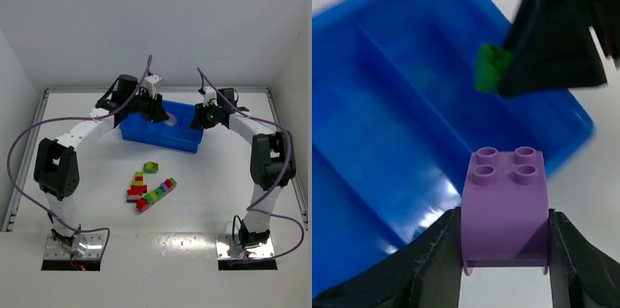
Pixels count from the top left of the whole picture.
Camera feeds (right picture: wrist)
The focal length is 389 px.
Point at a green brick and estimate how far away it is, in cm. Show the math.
Position in the image: (490, 68)
Edges: (480, 90), (497, 47)
Span in pixels = sqrt((497 - 480)^2 + (90 - 47)^2) = 46 px
Real span ≈ 3.4 cm
Distance = focal length * real span / span in pixels = 389 * 3.4 / 46 = 28.8 cm
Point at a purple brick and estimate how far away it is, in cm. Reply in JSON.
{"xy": [507, 205], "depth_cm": 13.9}
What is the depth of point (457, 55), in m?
0.38
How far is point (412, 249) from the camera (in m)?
0.10
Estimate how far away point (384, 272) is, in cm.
8.7
